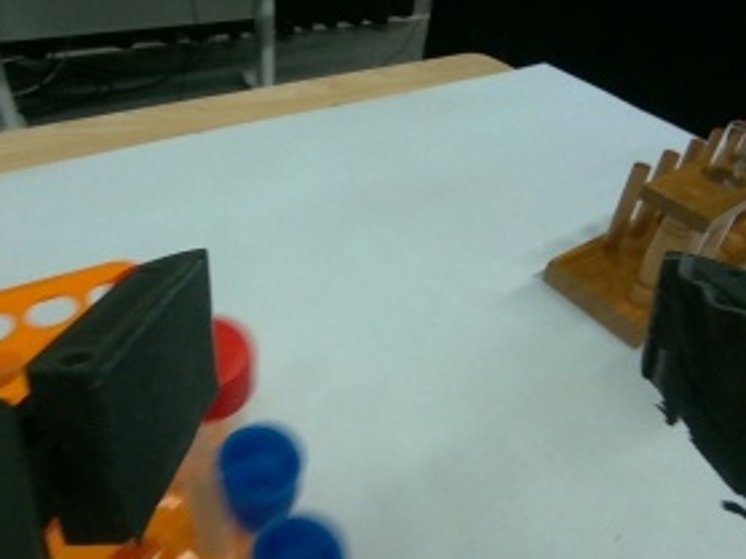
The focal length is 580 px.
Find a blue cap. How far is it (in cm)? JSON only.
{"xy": [295, 554], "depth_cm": 9.9}
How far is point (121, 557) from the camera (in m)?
0.159
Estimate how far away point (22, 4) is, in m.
1.446
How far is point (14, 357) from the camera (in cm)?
20.6
